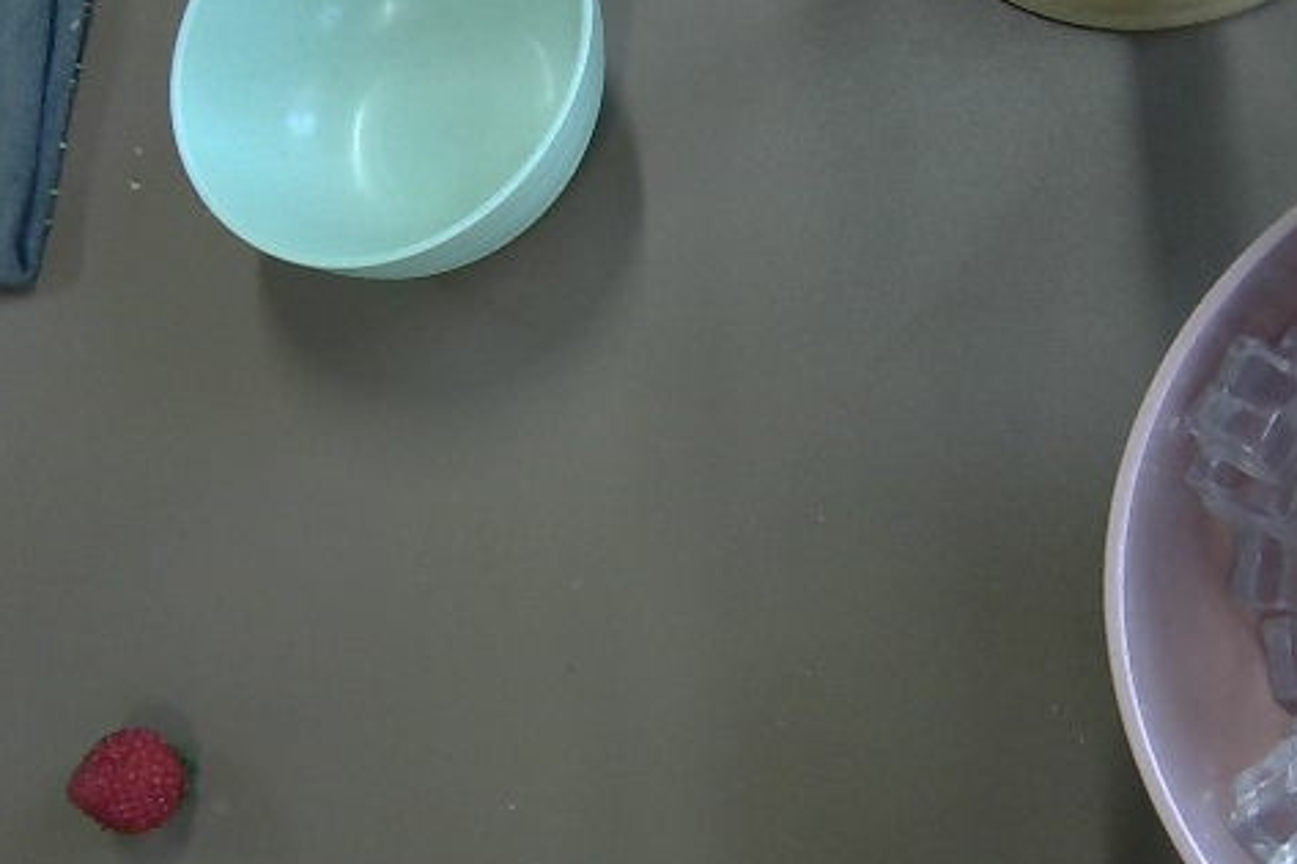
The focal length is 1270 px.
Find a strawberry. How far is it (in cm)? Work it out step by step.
Pixel: (130, 783)
Edges: (95, 746), (167, 818)
Apparent span = sqrt((167 - 95)^2 + (818 - 746)^2) = 102 px
Actual span ≈ 3.0 cm
Depth = focal length * actual span / apparent span = 1270 * 3.0 / 102 = 37.4 cm
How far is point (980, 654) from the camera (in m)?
0.349
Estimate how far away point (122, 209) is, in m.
0.448
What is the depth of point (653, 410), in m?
0.385
